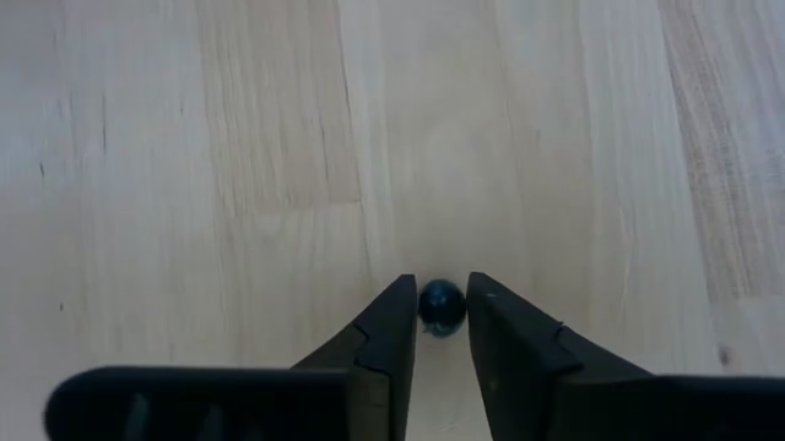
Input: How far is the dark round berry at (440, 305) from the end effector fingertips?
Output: 0.4cm
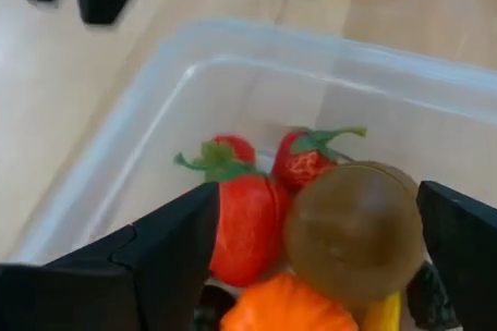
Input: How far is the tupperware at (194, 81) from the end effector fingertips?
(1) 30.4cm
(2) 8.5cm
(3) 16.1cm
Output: 2
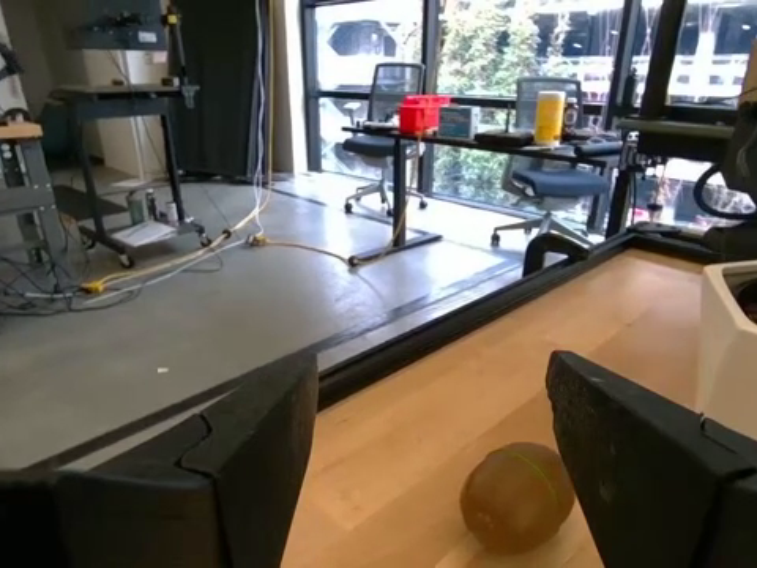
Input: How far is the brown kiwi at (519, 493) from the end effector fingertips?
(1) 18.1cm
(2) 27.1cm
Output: 1
